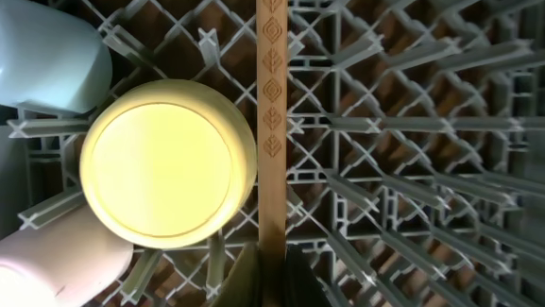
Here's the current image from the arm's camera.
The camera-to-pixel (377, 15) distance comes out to 10.8 inches.
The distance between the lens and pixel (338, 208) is 11.3 inches.
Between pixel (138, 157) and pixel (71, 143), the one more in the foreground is pixel (138, 157).
